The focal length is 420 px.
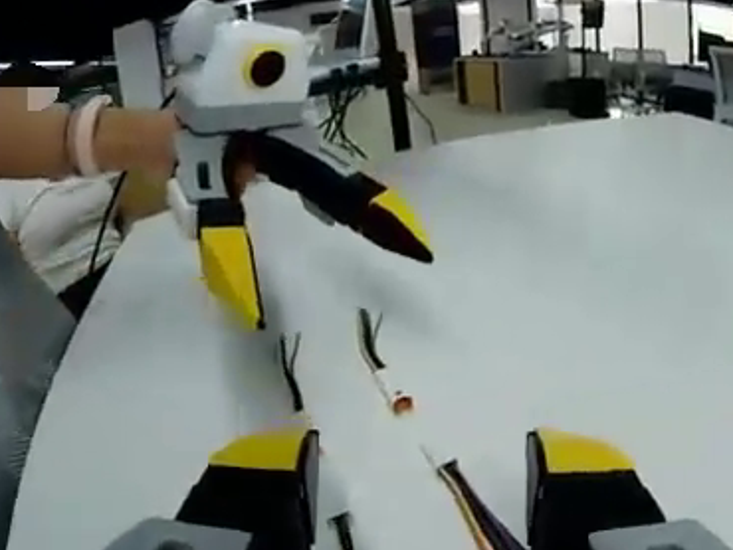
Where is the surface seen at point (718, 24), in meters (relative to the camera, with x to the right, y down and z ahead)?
(4.078, -2.956, 2.943)

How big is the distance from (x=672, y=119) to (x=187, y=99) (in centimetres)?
95.6

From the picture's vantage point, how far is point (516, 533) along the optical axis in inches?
5.21

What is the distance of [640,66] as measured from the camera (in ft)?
12.083

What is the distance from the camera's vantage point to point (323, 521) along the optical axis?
154 millimetres

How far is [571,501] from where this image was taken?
0.074 meters

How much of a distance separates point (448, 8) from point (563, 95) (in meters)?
2.107

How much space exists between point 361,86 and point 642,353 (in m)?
0.556

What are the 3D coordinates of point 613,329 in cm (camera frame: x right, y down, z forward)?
(14.6, 3.5, 21.9)

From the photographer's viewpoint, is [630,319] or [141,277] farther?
[141,277]

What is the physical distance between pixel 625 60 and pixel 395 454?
5.547m

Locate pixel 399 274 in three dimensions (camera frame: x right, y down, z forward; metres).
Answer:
(0.025, -0.001, 0.319)

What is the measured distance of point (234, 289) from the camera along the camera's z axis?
19.1 centimetres

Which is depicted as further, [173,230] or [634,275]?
[173,230]

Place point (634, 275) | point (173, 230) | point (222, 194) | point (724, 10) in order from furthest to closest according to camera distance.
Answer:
point (724, 10), point (173, 230), point (634, 275), point (222, 194)

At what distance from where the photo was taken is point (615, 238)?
1.018 ft

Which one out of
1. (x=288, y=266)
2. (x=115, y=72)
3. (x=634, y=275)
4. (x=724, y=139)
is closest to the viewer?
(x=634, y=275)

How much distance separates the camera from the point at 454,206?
0.418 metres

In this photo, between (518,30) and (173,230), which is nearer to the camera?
(173,230)

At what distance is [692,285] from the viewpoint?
23.3cm

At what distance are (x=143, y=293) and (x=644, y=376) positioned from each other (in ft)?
1.320

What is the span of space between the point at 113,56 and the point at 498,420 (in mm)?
6291

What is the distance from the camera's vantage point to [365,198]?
0.226m
